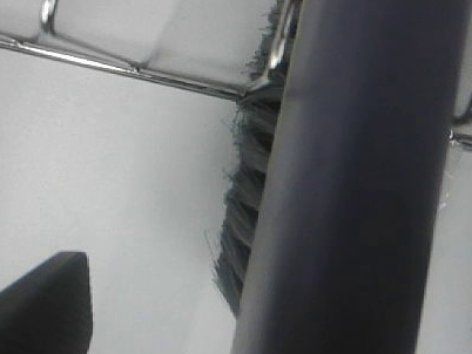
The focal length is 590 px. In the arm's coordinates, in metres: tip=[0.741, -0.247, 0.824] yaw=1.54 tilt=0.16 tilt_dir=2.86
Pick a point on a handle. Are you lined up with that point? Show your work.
Handle: pixel (366, 175)
Spot straight below the gripper: (285, 294)
Error right in the image ≈ 0.010 m
Error up in the image ≈ 0.031 m
Image right, in the arm's axes = (cos(yaw), sin(yaw)) = (cos(1.54), sin(1.54)) = (0.031, 1.000)
Image up, in the arm's axes = (-sin(yaw), cos(yaw)) = (-1.000, 0.031)
Move = error right × image right + error up × image up = 0.010 × (0.031, 1.000) + 0.031 × (-1.000, 0.031) = (-0.031, 0.011) m
Goal = tip + move = (0.741, -0.247) + (-0.031, 0.011) = (0.710, -0.236) m
Distance to move = √((-0.031)² + 0.011²) = 0.033 m
Lined up (within 0.02 m)? 0.033 ≥ 0.02, so no
